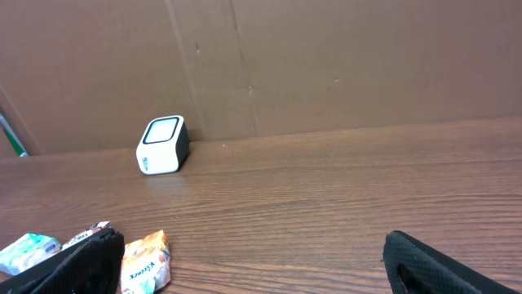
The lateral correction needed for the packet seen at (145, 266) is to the left.
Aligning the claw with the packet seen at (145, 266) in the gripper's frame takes 0.13 m to the left and 0.18 m down.
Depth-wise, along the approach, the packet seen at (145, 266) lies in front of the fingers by 0.14 m.
